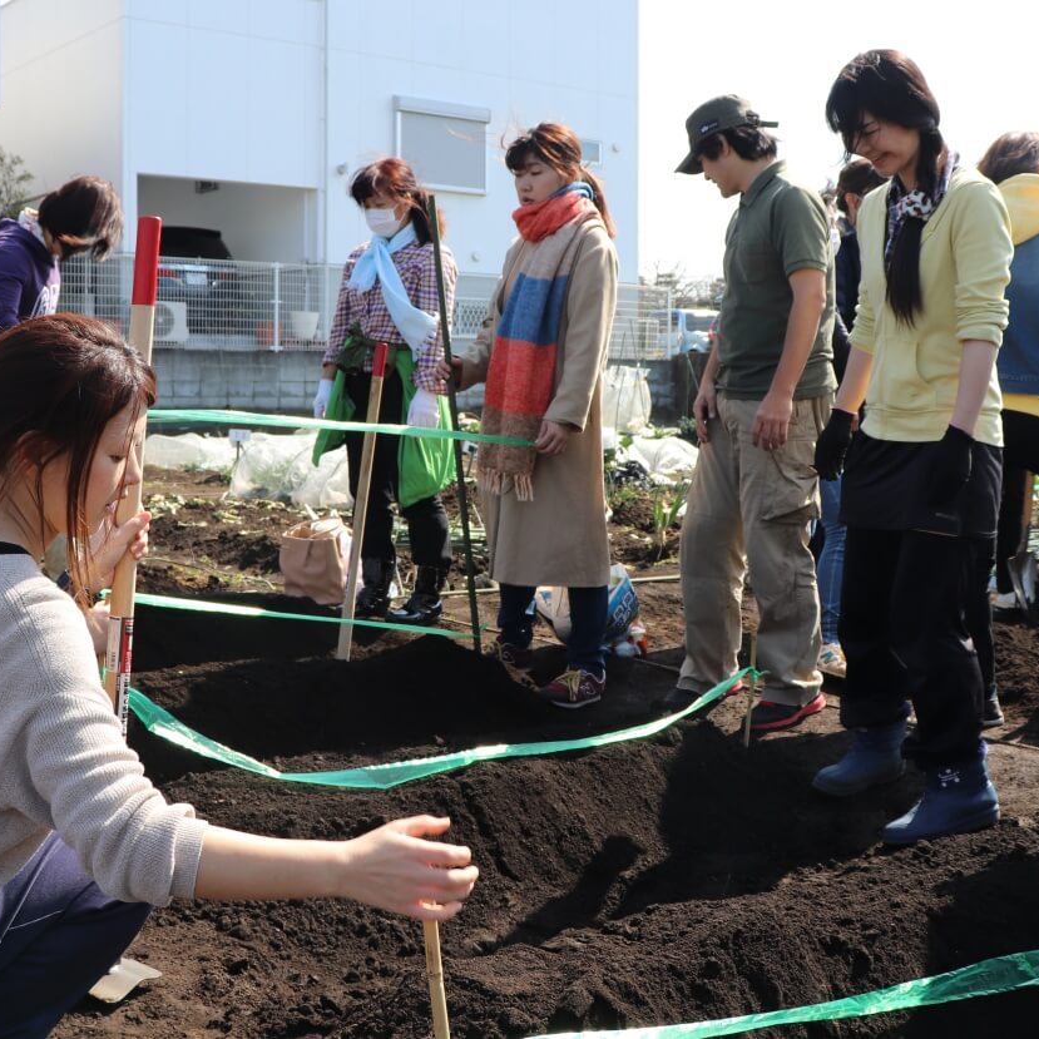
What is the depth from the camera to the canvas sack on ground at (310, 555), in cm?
611.3
